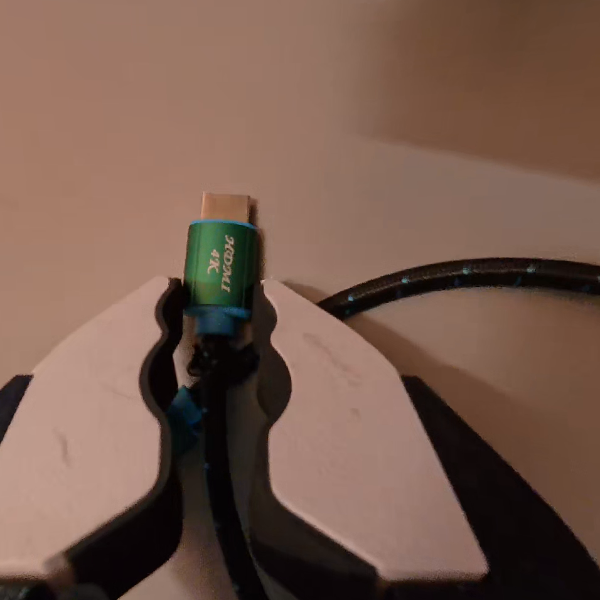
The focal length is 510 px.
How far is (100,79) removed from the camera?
16.3cm

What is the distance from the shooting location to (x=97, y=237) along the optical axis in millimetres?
155

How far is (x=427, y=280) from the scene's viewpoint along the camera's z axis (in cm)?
14.0

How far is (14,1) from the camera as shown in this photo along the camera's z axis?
0.171 meters

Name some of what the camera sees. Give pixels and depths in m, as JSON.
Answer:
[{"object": "green HDMI plug", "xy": [221, 266], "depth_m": 0.137}]

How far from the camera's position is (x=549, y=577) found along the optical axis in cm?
6.5

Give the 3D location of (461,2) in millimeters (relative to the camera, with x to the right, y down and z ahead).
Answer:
(43, -82, 156)

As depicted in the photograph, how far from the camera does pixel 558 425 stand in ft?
0.445

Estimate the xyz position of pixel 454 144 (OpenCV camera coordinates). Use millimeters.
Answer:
(40, -42, 150)

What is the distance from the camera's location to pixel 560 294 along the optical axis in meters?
0.141

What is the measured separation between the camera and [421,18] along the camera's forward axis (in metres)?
0.156

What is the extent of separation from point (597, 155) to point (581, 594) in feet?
0.380
